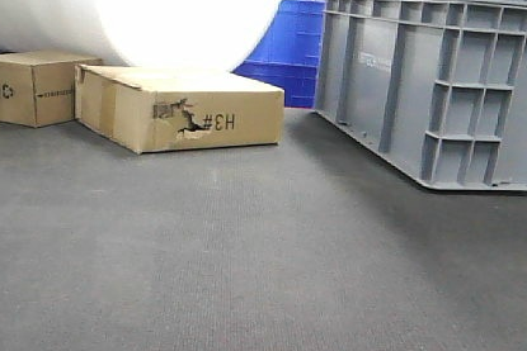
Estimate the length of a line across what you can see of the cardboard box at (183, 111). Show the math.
Actual size: about 32.4 cm
Endpoints: (77, 108), (282, 114)
Size in the image = sqrt((282 - 77)^2 + (114 - 108)^2) = 205 px
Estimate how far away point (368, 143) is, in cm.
97.0
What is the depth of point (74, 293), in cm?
48.4
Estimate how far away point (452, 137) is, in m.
0.77
